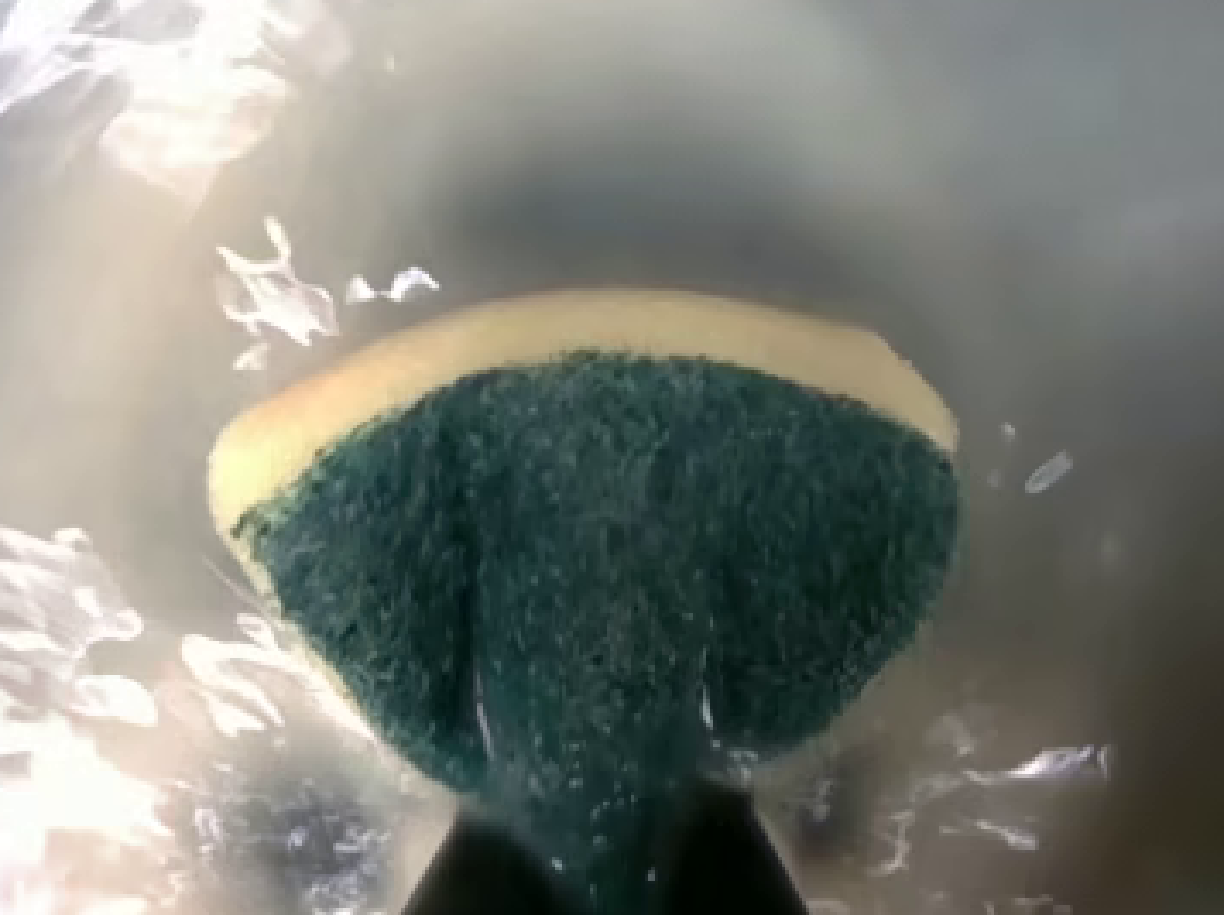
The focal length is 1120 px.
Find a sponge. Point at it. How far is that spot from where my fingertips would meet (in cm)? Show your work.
Where the fingertips would meet: pixel (604, 797), depth ≈ 9.5 cm
Sponge: pixel (598, 574), depth ≈ 8.5 cm
Forward = object depth − fingertip depth = 8.5 − 9.5 = -1.0 cm
Right of the fingertips ≈ 0.0 cm
Down from the fingertips ≈ -2.1 cm
Distance = √(forward² + right² + down²) = √((-1.0)² + 0.0² + (-2.1)²) = 2.3 cm
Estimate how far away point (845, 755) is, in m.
0.107
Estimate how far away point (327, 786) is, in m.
0.104
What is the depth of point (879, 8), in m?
0.100
